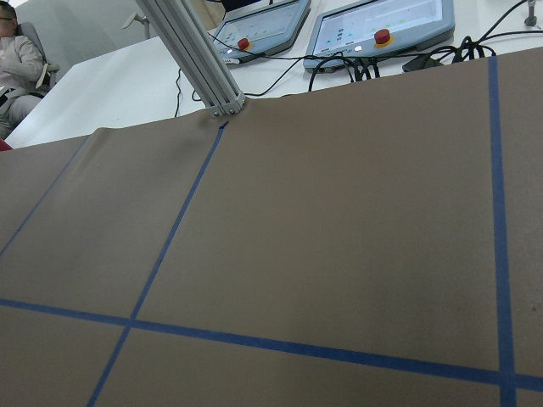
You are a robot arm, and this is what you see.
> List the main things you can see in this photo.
Brown surface with blue lines, metal post, two control panels, cables, seated person
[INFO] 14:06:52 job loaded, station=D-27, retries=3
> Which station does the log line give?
D-27
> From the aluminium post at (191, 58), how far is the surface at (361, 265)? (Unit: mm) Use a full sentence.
Taking depth into account, the aluminium post at (191, 58) and the surface at (361, 265) are 407 mm apart.
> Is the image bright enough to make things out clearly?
Yes, it is well lit
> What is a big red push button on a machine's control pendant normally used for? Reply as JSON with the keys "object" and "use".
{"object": "red push button", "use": "stopping the machine in an emergency"}
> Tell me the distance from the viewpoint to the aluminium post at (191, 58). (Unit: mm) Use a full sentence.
The camera's distance to the aluminium post at (191, 58) comes out to 595 mm.
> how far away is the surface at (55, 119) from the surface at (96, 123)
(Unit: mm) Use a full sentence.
The 3D distance between the surface at (96, 123) and the surface at (55, 119) comes to 286 mm.
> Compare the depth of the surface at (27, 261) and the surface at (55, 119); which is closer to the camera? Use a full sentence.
The nearer to the camera, of the surface at (27, 261) and the surface at (55, 119), is the surface at (27, 261).
